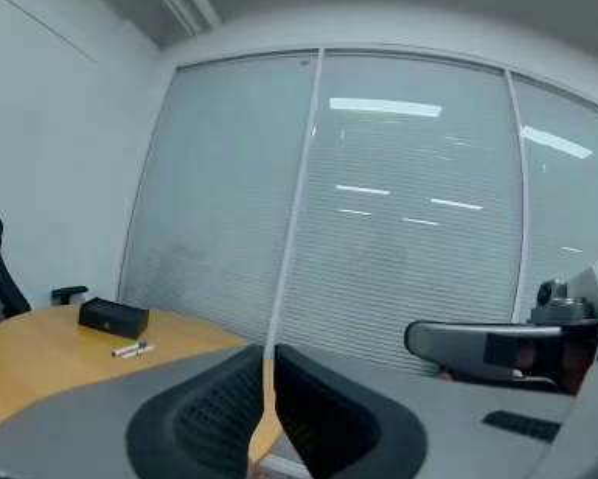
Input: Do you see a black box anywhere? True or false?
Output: True.
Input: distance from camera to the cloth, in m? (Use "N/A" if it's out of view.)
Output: N/A
